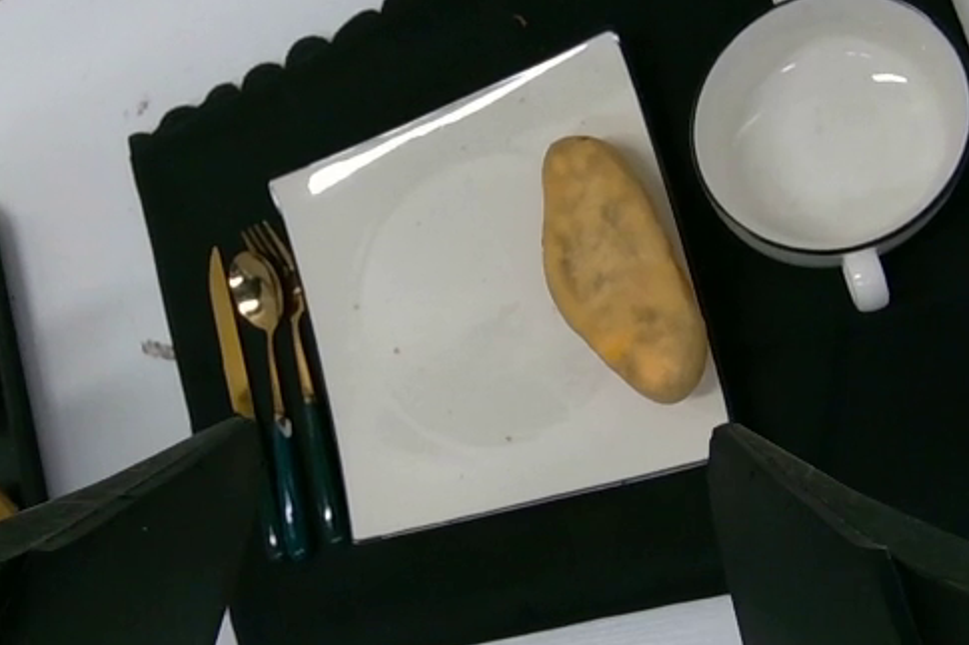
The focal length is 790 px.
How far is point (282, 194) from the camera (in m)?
0.445
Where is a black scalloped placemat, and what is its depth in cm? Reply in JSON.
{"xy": [962, 404], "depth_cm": 32.6}
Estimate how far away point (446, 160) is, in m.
0.419
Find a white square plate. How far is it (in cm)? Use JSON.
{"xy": [474, 404], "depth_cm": 40.9}
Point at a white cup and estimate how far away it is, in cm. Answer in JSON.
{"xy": [834, 118], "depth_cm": 34.0}
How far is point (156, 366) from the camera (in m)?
0.516
